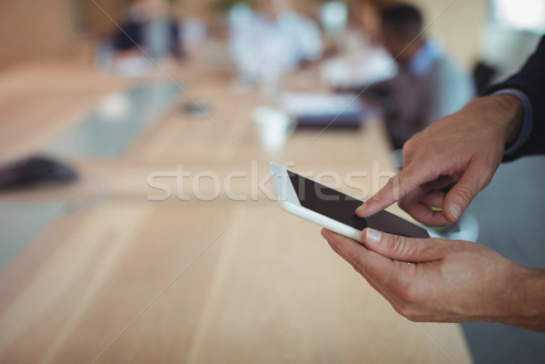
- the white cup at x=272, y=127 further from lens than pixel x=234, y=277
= Yes
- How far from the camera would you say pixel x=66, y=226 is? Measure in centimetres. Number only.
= 119.9
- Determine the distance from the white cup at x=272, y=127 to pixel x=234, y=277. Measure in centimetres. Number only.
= 55.6
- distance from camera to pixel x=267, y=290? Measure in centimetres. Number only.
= 103.1
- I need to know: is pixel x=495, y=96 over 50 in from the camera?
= No
